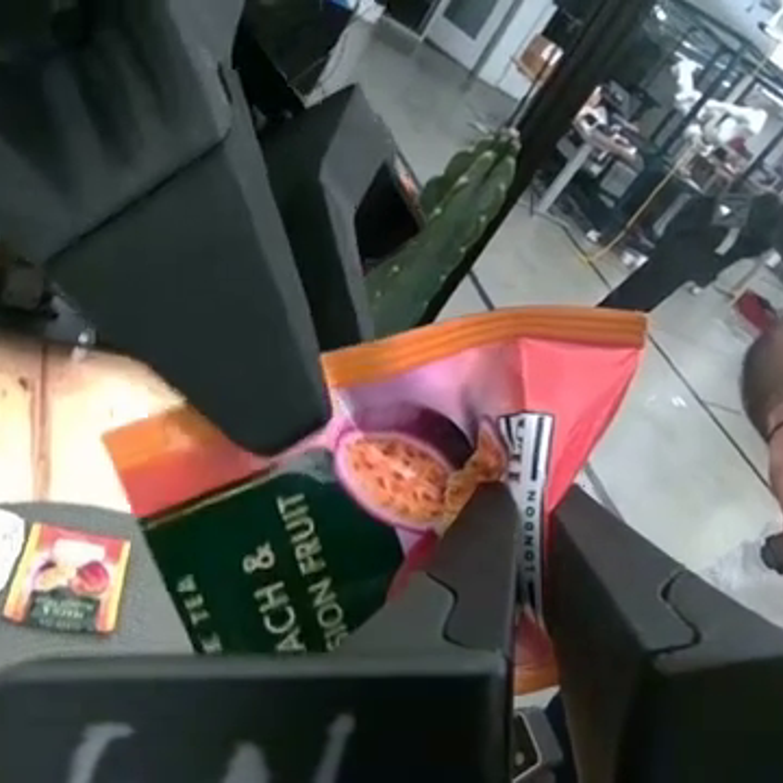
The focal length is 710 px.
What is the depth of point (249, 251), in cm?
8.6
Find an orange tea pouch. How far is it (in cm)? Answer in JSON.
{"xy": [294, 533], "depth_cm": 9.9}
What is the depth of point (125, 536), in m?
0.531
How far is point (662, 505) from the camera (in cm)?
314.9
